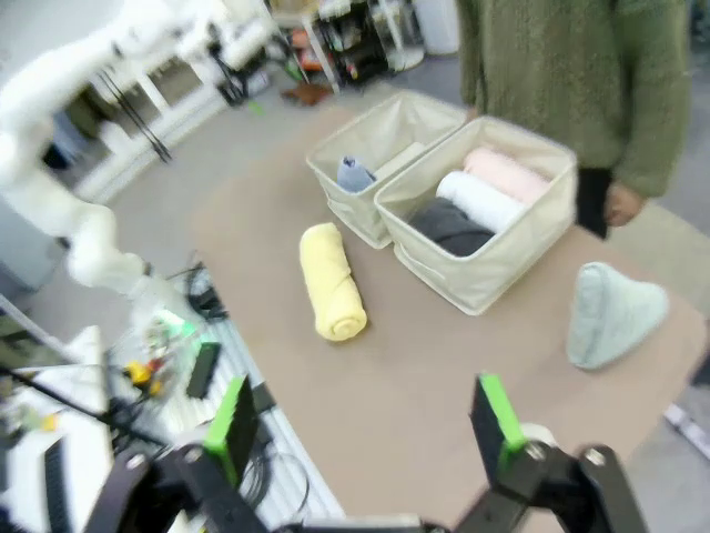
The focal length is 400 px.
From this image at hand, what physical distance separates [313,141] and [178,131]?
3.412 metres

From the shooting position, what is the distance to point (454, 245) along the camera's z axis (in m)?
0.654

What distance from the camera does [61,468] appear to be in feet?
2.680

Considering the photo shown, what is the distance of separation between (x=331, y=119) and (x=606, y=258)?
34.22 inches

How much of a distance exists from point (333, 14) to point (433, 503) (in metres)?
3.206

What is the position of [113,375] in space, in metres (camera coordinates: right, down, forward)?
(-0.737, 0.305, 1.050)

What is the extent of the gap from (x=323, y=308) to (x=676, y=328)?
1.871 ft

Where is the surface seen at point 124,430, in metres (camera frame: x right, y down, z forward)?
(-0.448, 0.300, 0.654)

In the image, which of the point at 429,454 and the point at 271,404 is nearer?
the point at 429,454

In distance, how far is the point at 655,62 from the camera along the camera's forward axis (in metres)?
0.406

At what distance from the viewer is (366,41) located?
2.808m

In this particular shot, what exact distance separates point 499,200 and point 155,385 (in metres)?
0.943

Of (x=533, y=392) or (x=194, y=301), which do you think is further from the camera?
(x=194, y=301)

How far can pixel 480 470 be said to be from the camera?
0.482 metres

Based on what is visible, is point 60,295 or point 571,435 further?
point 60,295

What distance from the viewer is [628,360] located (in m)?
0.480

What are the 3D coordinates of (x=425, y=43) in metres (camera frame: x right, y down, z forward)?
(0.604, -1.999, 3.048)

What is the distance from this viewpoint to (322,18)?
2669mm

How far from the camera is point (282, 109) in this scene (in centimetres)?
332.5

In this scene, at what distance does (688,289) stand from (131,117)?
456.6 centimetres

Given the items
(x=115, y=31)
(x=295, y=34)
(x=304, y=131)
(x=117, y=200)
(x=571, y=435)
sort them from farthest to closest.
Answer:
(x=117, y=200)
(x=295, y=34)
(x=304, y=131)
(x=115, y=31)
(x=571, y=435)

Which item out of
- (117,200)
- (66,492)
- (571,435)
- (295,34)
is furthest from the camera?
(117,200)

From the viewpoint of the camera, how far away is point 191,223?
1.094 meters
